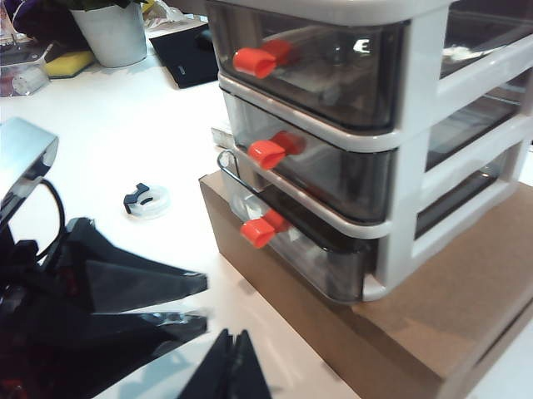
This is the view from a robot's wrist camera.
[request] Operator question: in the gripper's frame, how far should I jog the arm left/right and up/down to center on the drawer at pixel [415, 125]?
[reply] Right by 6.5 centimeters; up by 2.7 centimeters.
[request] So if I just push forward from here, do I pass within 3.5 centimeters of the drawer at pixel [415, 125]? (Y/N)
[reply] N.
